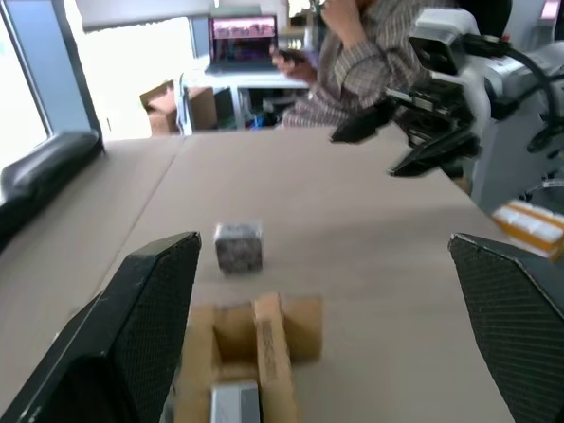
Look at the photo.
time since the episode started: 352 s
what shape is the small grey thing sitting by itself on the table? roughly a cube
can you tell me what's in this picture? a gripper's dark fingers reach over a table with a cardboard divider box and a small grey block, while another robot arm, a person holding a phone and a laptop are in the background.
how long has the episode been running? 352 seconds
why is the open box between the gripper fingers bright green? it isn't green, the open box between the fingers is brown like cardboard.
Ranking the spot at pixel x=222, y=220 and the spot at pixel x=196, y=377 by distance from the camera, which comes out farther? spot at pixel x=222, y=220
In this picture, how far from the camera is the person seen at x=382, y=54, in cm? 86.4
